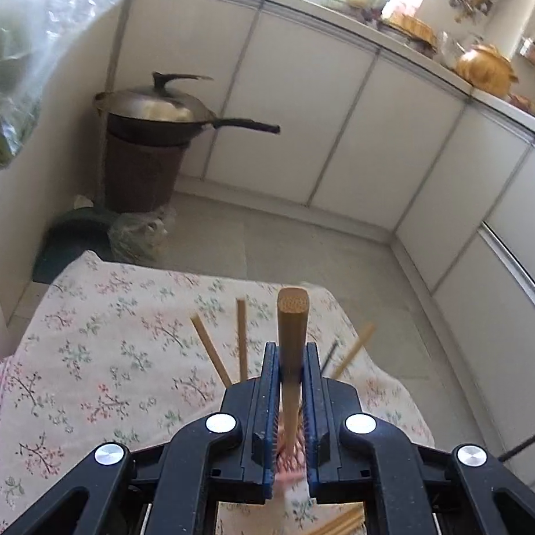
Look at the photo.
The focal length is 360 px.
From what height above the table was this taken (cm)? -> 40.6
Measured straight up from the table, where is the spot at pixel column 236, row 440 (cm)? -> 32.7
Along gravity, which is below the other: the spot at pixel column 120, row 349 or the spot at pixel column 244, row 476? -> spot at pixel column 120, row 349
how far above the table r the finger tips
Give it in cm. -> 30.4
